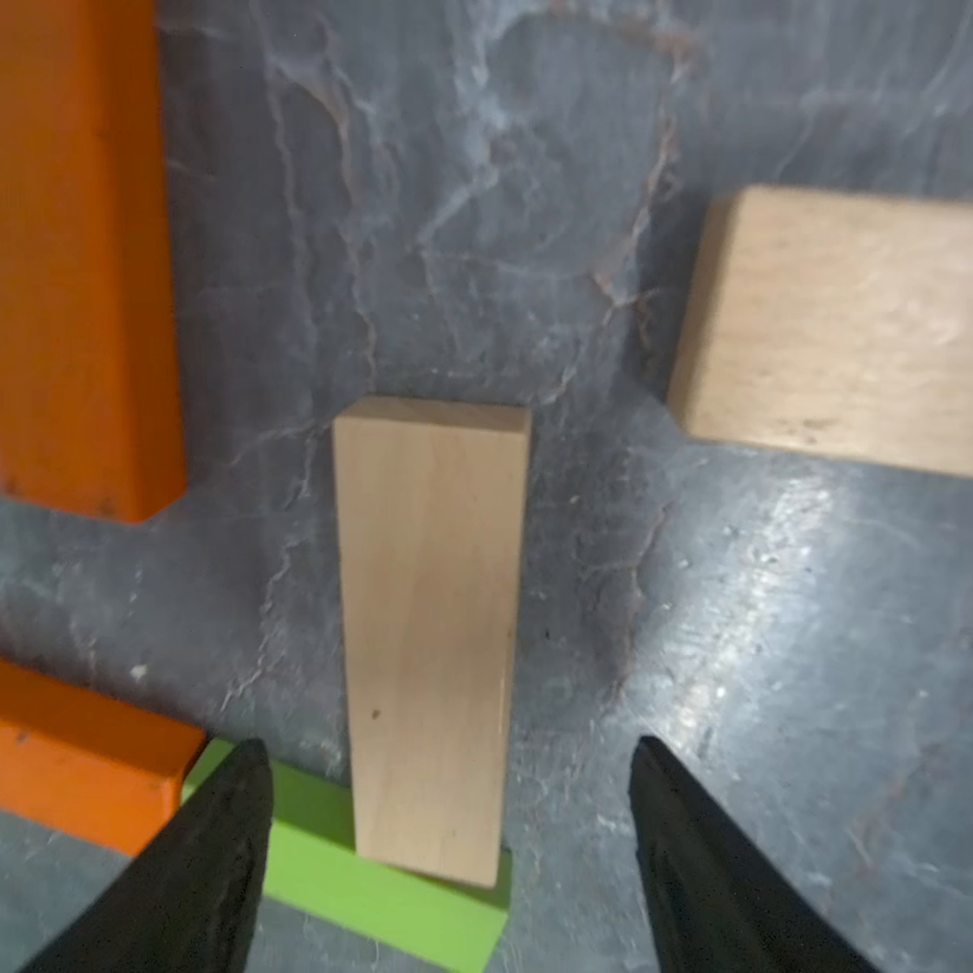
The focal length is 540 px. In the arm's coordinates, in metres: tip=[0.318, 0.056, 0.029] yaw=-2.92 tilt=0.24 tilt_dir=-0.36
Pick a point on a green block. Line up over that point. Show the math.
Green block: at (442, 920)
Where the gripper would land: (464, 751)
Offset right in the image ~ -0.005 m
Offset up in the image ~ -0.049 m
Image right, in the arm's axes = (cos(yaw), sin(yaw)) = (cos(-2.92), sin(-2.92)) = (-0.976, -0.220)
Image up, in the arm's axes = (-sin(yaw), cos(yaw)) = (0.220, -0.976)
Move = offset right * image right + offset up * image up = -0.005 * (-0.976, -0.220) + (-0.049) * (0.220, -0.976) = (-0.006, 0.049) m
New position = tip + move = (0.318, 0.056) + (-0.006, 0.049) = (0.312, 0.105) m
Distance to move = sqrt((-0.006)**2 + 0.049**2) = 0.049 m
Lined up already (within 0.02 m)? 0.049 >= 0.02, so no
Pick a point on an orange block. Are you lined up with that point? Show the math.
Orange block: at (36, 75)
Where the gripper would land: (464, 751)
Offset right in the image ~ -0.062 m
Offset up in the image ~ 0.103 m
Image right, in the arm's axes = (cos(yaw), sin(yaw)) = (cos(-2.92), sin(-2.92)) = (-0.976, -0.220)
Image up, in the arm's axes = (-sin(yaw), cos(yaw)) = (0.220, -0.976)
Move = offset right * image right + offset up * image up = -0.062 * (-0.976, -0.220) + 0.103 * (0.220, -0.976) = (0.083, -0.087) m
New position = tip + move = (0.318, 0.056) + (0.083, -0.087) = (0.401, -0.031) m
Distance to move = sqrt(0.083**2 + (-0.087)**2) = 0.120 m
Lined up (within 0.02 m)? 0.120 >= 0.02, so no
